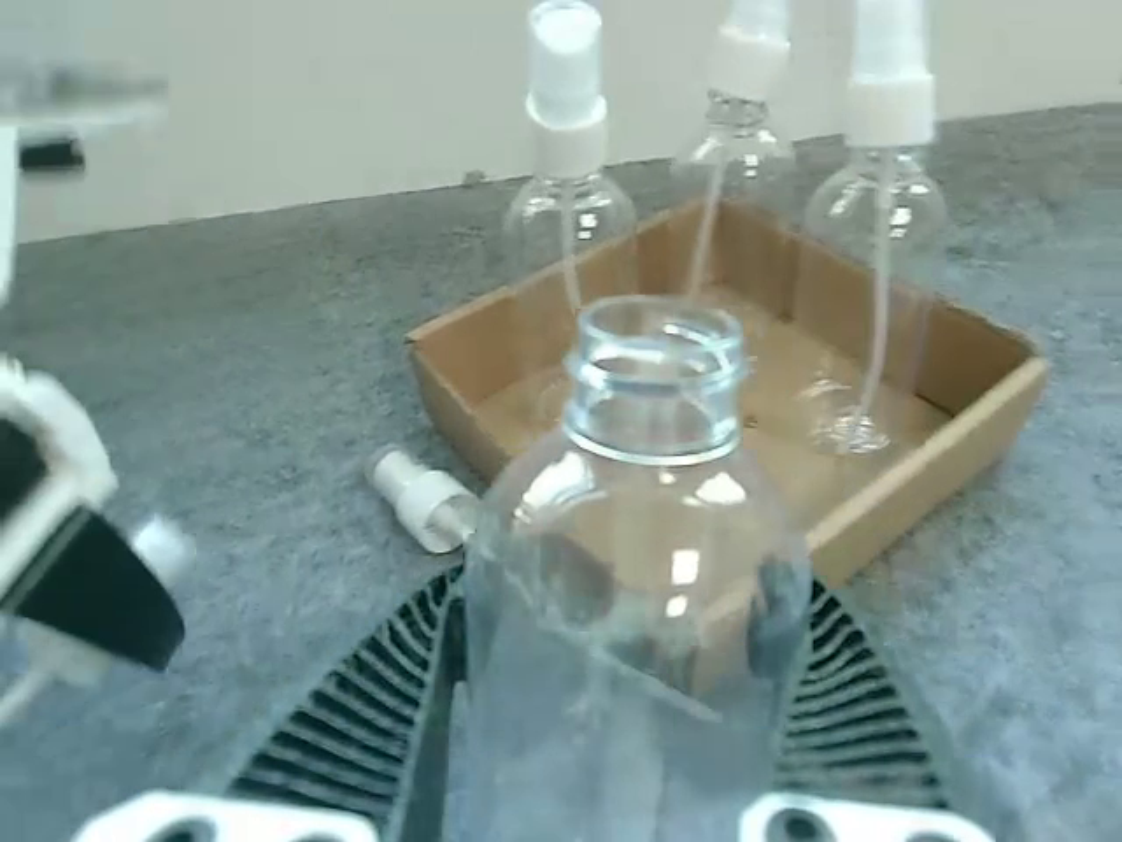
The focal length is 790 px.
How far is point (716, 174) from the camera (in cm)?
26.3
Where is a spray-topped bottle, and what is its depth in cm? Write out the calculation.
Pixel: (570, 209)
Edge pixels: (507, 214), (635, 214)
Span in the image = 635 - 507 = 128 px
True span ≈ 3.9 cm
Depth = focal length · true span / span in the image = 790 · 3.9 / 128 = 24.1 cm
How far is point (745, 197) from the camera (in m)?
0.269
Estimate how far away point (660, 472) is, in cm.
10.4
